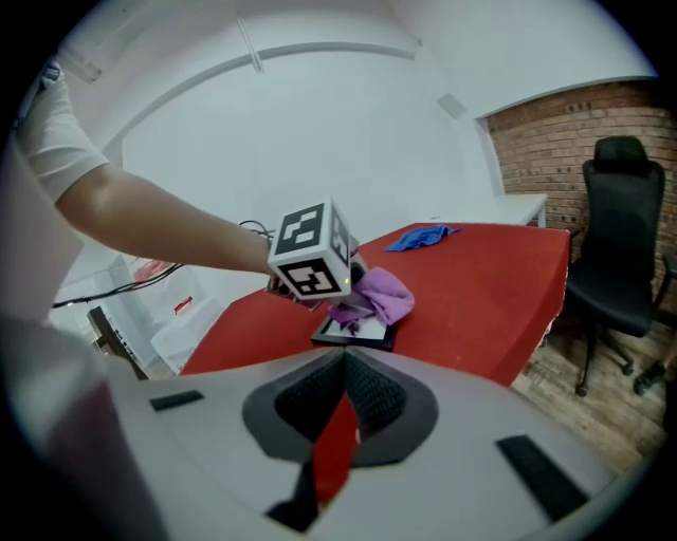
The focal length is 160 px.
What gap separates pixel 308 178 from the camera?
750 mm

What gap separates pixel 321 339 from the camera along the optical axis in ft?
0.909

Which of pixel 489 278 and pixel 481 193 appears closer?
pixel 489 278

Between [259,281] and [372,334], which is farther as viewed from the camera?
[259,281]

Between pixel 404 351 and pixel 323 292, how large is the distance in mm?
150

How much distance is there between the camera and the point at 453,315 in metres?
0.227

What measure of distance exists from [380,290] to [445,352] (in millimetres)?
135

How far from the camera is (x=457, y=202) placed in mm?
995

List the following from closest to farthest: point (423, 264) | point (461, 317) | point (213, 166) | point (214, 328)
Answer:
point (461, 317)
point (423, 264)
point (214, 328)
point (213, 166)

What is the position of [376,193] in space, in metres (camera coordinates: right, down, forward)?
(0.200, -0.427, 0.849)

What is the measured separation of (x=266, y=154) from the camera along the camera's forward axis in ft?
2.198

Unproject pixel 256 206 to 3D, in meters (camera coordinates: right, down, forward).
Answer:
(-0.424, -0.314, 0.721)

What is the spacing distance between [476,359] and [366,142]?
1044 mm

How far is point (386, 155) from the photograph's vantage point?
0.812 metres

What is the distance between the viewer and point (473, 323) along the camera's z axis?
7.64 inches

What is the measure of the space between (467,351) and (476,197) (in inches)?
57.03

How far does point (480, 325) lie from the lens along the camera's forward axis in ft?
0.604

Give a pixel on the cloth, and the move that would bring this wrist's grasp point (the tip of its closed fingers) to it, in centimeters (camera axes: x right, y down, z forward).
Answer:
(380, 296), offset (7.0, -0.9, 14.4)
